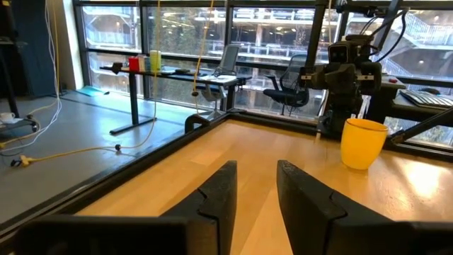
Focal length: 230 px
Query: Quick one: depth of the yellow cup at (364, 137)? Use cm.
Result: approx. 49.7 centimeters
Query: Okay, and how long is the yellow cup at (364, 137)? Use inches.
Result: approx. 4.9 inches
